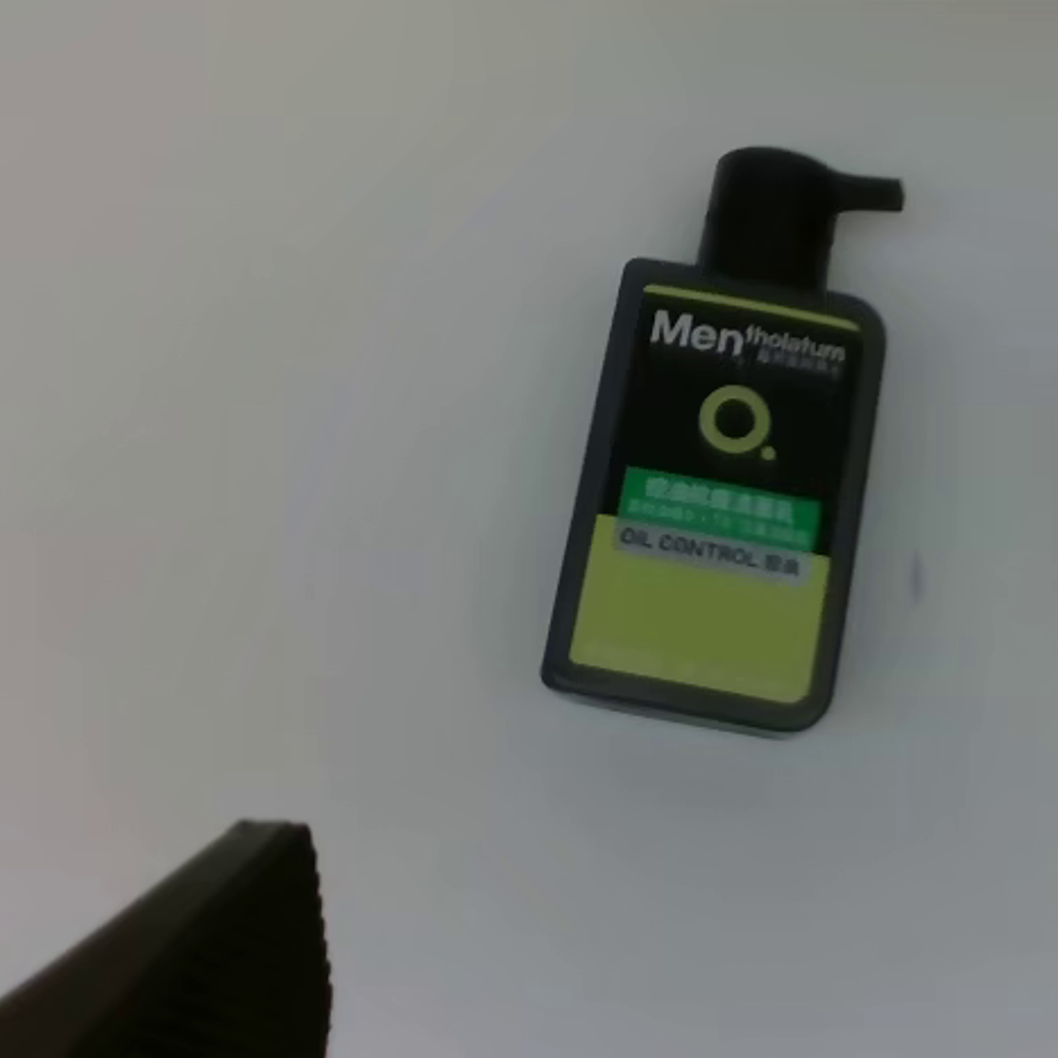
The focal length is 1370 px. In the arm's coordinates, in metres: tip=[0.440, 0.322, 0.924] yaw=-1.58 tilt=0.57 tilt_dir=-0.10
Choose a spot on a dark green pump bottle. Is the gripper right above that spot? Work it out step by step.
Dark green pump bottle: at (712, 517)
Spot straight below the gripper: (691, 788)
Gap right in the picture ≈ 0.004 m
Gap up in the picture ≈ 0.059 m
Picture right, in the arm's axes = (cos(yaw), sin(yaw)) = (cos(-1.58), sin(-1.58)) = (-0.009, -1.000)
Picture up, in the arm's axes = (-sin(yaw), cos(yaw)) = (1.000, -0.009)
Move = gap right × picture right + gap up × picture up = 0.004 × (-0.009, -1.000) + 0.059 × (1.000, -0.009) = (0.059, -0.005) m
New position = tip + move = (0.440, 0.322) + (0.059, -0.005) = (0.499, 0.317) m
Length of the move = √(0.059² + (-0.005)²) = 0.059 m
Lined up (within 0.02 m)? 0.059 ≥ 0.02, so no
